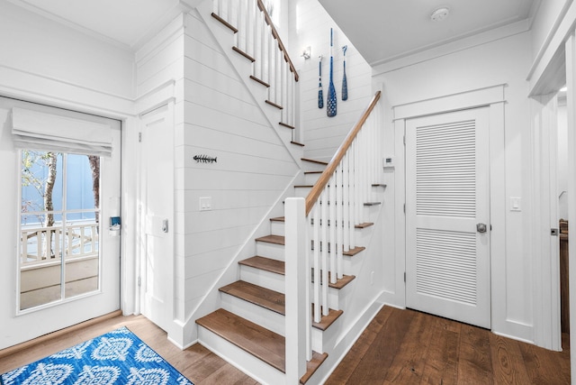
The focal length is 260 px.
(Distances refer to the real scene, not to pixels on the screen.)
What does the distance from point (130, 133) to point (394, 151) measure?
9.15 feet

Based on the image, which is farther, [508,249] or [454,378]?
[508,249]

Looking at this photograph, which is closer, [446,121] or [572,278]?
[572,278]

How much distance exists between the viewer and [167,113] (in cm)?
225

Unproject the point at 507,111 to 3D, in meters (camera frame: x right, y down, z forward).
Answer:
(1.90, -0.70, 2.25)

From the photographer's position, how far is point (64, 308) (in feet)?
7.65

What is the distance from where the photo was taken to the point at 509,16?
213cm

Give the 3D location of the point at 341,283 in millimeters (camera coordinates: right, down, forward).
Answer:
(399, 678, 1938)

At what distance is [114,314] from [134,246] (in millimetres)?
687

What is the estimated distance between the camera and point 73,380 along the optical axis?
68.5 inches

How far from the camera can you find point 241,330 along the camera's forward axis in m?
2.01

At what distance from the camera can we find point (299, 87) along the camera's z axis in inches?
164

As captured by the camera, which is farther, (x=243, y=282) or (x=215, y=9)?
(x=215, y=9)

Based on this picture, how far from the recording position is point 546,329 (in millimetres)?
2045

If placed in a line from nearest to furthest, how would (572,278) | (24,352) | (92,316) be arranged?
(572,278) < (24,352) < (92,316)

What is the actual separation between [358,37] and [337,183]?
1516 mm

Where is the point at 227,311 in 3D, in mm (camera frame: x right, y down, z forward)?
(-542, 1059, 2316)

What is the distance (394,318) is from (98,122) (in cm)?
348

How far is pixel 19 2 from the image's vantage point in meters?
1.97

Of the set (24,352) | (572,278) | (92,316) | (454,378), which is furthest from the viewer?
(92,316)

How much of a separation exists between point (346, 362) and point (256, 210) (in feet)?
5.07

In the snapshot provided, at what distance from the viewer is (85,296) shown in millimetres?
2465

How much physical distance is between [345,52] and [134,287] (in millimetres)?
3940
